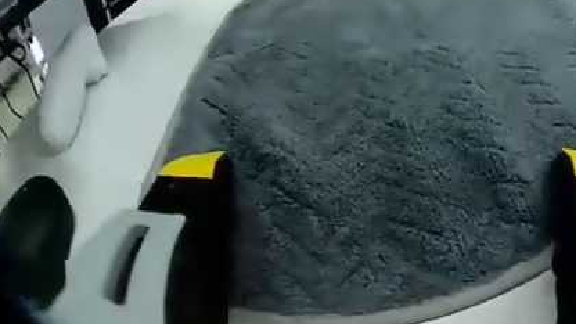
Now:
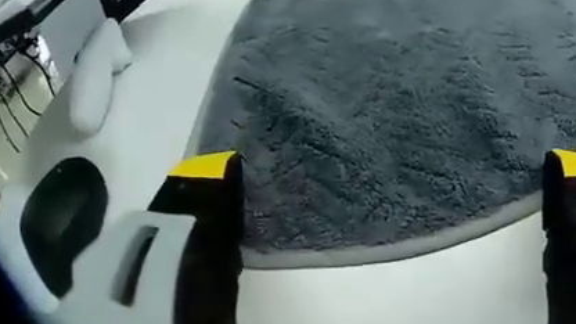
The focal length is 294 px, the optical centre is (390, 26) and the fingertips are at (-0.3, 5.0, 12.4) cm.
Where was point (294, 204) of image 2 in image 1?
[257, 260]
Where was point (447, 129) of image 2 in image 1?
[445, 171]
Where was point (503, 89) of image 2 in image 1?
[511, 120]
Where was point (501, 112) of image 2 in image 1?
[510, 151]
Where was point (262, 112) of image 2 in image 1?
[229, 143]
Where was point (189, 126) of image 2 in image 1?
[153, 152]
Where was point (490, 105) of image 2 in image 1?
[497, 142]
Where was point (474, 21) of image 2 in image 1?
[475, 38]
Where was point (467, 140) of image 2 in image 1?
[468, 185]
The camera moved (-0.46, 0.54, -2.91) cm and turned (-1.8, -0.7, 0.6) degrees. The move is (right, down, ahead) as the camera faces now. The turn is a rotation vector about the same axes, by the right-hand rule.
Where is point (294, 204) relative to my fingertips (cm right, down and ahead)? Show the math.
Match in image 1: (257, 260)
Lens distortion: too large to triangulate
Estimated depth ≈ 10.5 cm
Right of the camera ≈ -4.2 cm
Down from the camera ≈ 7.7 cm
Offset = (right, down, depth) − fingertips = (-4.2, 7.7, 10.5) − (-0.3, 5.0, 12.4) = (-3.9, 2.7, -1.9) cm
Is that point where the fingertips would close? no
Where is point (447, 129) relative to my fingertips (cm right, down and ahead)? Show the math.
Match in image 1: (445, 171)
Lens distortion: too large to triangulate
Estimated depth ≈ 14.2 cm
Right of the camera ≈ 3.0 cm
Down from the camera ≈ 5.3 cm
Offset = (right, down, depth) − fingertips = (3.0, 5.3, 14.2) − (-0.3, 5.0, 12.4) = (3.3, 0.3, 1.8) cm
Is that point where the fingertips would close? no
